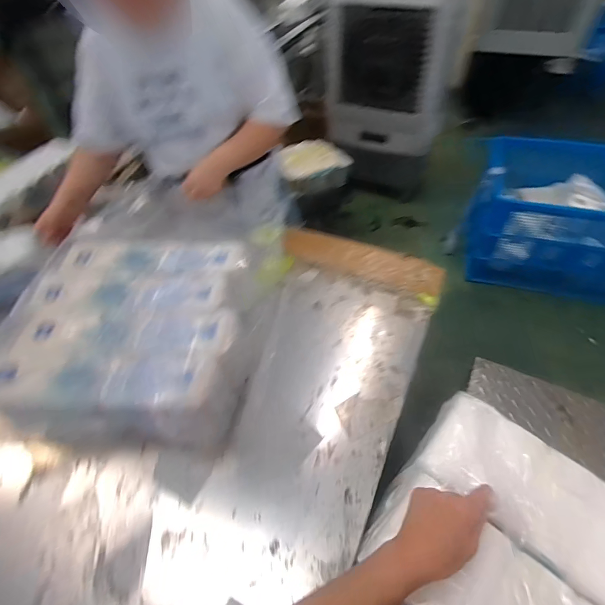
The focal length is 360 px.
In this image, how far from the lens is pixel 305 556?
20.31 inches

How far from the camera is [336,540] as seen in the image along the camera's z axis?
529 mm

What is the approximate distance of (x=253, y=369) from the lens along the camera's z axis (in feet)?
2.409

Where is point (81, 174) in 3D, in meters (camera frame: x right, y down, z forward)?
(-0.632, -0.368, 1.059)

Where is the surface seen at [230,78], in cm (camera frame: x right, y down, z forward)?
(-15.6, -49.4, 79.9)

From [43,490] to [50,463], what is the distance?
3.8cm

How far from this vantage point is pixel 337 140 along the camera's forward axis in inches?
81.88

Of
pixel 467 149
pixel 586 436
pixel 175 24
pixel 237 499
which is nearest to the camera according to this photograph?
pixel 237 499

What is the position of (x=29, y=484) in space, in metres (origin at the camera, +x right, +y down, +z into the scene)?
(-0.411, 0.275, 0.565)

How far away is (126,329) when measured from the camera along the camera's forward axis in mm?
646

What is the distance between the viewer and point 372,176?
7.096 ft

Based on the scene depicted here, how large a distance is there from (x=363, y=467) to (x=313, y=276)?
43.6 centimetres

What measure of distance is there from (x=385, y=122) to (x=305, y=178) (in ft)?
2.300

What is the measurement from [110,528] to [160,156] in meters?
0.828

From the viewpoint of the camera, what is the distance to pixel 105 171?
1112 millimetres

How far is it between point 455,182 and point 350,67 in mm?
836

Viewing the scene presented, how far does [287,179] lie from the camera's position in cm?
152.9

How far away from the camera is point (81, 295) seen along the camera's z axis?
695 millimetres

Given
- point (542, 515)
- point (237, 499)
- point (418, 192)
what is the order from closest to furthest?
point (542, 515), point (237, 499), point (418, 192)

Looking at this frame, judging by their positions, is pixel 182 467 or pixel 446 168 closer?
pixel 182 467

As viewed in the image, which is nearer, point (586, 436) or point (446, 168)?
point (586, 436)

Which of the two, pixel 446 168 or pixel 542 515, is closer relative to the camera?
pixel 542 515

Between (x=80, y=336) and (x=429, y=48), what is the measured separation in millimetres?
1790
